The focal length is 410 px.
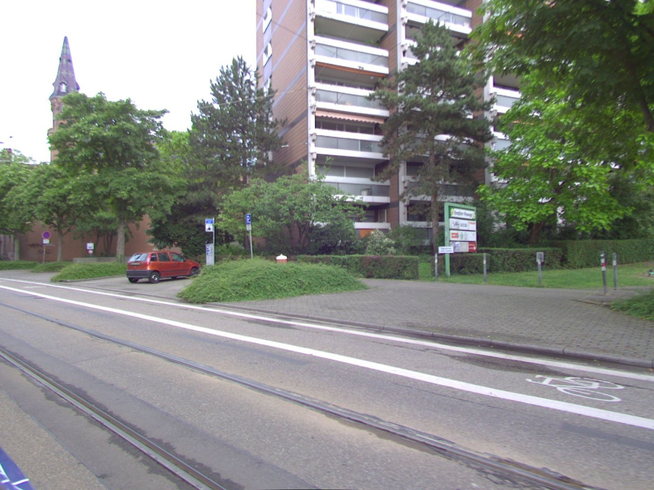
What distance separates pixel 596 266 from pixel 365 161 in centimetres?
1402

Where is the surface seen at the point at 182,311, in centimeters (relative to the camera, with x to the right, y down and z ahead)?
(-369, 164, 1024)

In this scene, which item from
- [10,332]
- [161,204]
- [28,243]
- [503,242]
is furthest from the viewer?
[28,243]

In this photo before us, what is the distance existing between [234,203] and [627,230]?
68.2ft

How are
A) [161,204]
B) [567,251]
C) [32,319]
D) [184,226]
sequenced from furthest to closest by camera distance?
[184,226]
[161,204]
[567,251]
[32,319]

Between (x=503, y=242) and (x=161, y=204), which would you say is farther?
(x=161, y=204)

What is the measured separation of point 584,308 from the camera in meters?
9.00

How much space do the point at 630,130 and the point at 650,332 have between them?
6.48 m

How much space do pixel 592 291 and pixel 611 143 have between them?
12.8 feet

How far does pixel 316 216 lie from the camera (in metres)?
19.4

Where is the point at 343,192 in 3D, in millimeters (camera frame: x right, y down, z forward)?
(865, -2685, 21599)

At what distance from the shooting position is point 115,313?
963cm

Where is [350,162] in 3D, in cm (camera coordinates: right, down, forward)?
(152, -532, 2705)

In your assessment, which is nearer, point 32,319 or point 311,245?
point 32,319

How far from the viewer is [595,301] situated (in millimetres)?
9838

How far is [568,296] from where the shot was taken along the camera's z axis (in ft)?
34.9

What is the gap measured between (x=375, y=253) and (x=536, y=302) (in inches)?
432

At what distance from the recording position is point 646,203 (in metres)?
20.4

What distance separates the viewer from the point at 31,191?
3070 centimetres

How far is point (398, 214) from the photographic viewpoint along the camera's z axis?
85.0 feet

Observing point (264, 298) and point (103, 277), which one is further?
point (103, 277)

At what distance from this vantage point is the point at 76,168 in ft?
74.8

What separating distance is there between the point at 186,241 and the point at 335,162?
11.3m
